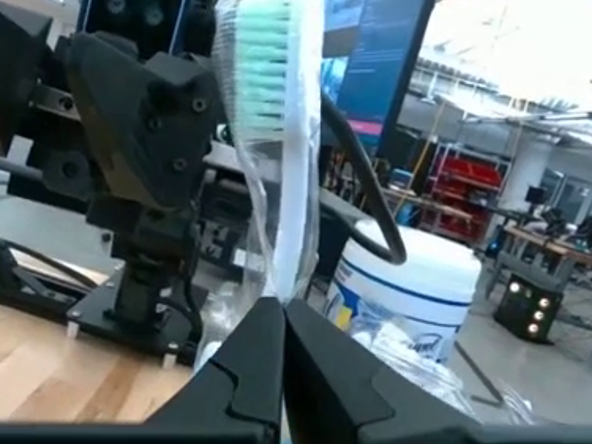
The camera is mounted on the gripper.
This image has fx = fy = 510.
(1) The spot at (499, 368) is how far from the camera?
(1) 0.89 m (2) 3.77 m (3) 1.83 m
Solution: (2)
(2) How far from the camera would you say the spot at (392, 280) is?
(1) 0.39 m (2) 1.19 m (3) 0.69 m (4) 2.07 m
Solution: (1)
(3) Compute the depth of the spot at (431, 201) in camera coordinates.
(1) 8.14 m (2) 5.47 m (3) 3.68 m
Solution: (2)
